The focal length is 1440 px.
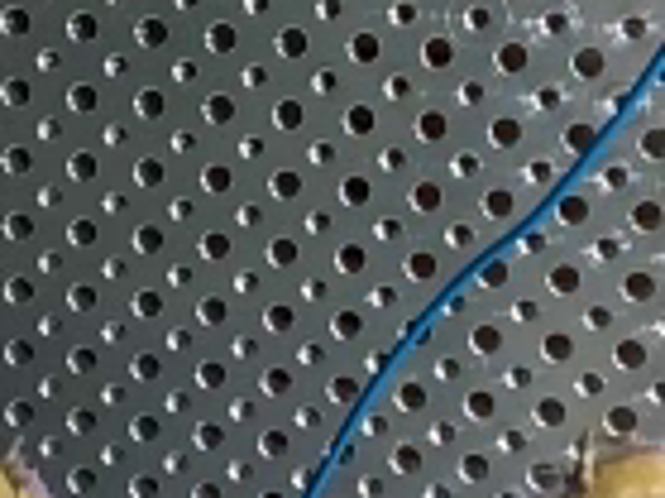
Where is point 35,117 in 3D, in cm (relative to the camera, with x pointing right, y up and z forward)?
(-8.5, 3.8, 41.3)

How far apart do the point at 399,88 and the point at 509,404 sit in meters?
0.096

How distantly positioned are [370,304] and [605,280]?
0.066 meters

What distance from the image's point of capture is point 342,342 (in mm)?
417

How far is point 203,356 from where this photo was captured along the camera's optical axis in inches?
16.73

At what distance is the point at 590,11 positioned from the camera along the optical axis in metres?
0.381

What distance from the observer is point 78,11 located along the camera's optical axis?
0.403 m

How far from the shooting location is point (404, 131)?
397 mm

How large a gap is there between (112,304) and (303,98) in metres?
0.086

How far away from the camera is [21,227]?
16.83 inches

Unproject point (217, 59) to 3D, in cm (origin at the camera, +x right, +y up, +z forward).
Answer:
(-3.2, 5.2, 40.0)

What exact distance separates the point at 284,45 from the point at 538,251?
91 mm

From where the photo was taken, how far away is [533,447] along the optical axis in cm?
41.7

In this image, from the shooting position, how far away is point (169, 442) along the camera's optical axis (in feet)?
1.425

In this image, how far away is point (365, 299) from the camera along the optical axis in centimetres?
41.2

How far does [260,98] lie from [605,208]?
0.099 metres

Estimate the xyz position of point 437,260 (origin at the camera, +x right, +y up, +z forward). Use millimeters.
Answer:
(30, -3, 406)
